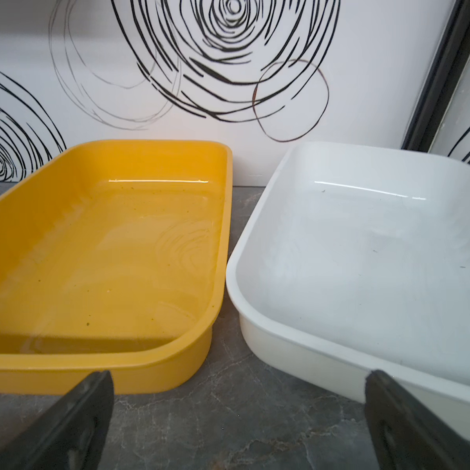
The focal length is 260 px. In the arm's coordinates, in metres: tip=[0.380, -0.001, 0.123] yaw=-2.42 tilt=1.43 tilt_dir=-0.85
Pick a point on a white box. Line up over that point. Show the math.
White box: pixel (398, 264)
Going straight down, the gripper lands: below the image
Gap right in the image ~ 0.188 m
Gap up in the image ~ 0.190 m
Image right, in the arm's axes = (cos(yaw), sin(yaw)) = (cos(-2.42), sin(-2.42)) = (-0.751, -0.661)
Image up, in the arm's axes = (-sin(yaw), cos(yaw)) = (0.661, -0.751)
Move = gap right * image right + gap up * image up = 0.188 * (-0.751, -0.661) + 0.190 * (0.661, -0.751) = (-0.016, -0.267) m
Goal = tip + move = (0.380, -0.001) + (-0.016, -0.267) = (0.364, -0.268) m
Distance to move = sqrt((-0.016)**2 + (-0.267)**2) = 0.267 m
Lined up already (within 0.02 m)? 0.267 >= 0.02, so no
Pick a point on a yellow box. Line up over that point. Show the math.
Yellow box: pixel (113, 252)
Going straight down, the gripper lands: below the image
Gap right in the image ~ -0.156 m
Gap up in the image ~ 0.203 m
Image right, in the arm's axes = (cos(yaw), sin(yaw)) = (cos(-2.42), sin(-2.42)) = (-0.751, -0.661)
Image up, in the arm's axes = (-sin(yaw), cos(yaw)) = (0.661, -0.751)
Move = gap right * image right + gap up * image up = -0.156 * (-0.751, -0.661) + 0.203 * (0.661, -0.751) = (0.251, -0.049) m
Goal = tip + move = (0.380, -0.001) + (0.251, -0.049) = (0.631, -0.050) m
Distance to move = sqrt(0.251**2 + (-0.049)**2) = 0.256 m
Lined up already (within 0.02 m)? 0.256 >= 0.02, so no
